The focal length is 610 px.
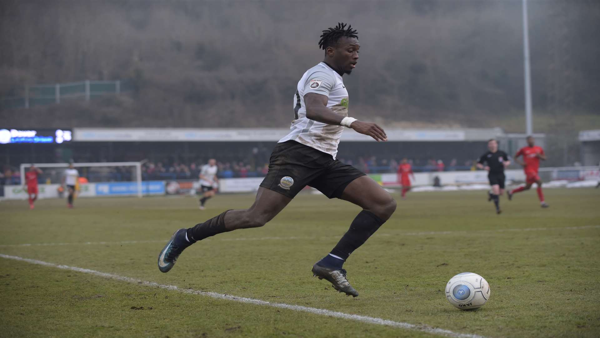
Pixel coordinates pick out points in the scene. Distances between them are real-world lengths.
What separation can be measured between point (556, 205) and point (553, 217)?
5393 mm

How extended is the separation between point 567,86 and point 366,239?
6930 centimetres

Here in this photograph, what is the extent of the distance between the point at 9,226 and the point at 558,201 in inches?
677

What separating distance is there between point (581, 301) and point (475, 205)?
16.2 metres

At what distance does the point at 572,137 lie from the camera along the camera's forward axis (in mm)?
63281

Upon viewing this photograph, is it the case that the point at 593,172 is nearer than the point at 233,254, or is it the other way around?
the point at 233,254

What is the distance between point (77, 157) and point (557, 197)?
34.4 m

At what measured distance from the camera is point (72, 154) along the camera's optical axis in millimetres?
45781

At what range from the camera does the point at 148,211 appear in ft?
66.3

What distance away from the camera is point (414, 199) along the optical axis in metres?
26.4

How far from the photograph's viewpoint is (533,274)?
6.08 m

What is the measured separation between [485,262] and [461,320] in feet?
10.3

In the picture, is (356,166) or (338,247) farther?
(356,166)

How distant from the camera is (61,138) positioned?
133 ft

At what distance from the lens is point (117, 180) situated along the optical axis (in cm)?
3953

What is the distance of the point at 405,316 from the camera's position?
4.26m

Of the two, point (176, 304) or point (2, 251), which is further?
point (2, 251)

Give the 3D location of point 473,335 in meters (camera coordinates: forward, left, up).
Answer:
(3.66, -1.04, -0.99)

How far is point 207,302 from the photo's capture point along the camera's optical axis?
4957mm

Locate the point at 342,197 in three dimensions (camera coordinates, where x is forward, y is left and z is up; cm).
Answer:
(532, -37, -25)

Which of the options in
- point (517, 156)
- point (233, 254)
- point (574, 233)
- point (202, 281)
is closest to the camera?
point (202, 281)

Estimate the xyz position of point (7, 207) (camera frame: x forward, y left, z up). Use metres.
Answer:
(25.41, 12.10, -1.61)

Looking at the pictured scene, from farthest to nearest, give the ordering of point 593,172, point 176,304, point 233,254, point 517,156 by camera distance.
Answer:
point 593,172 → point 517,156 → point 233,254 → point 176,304
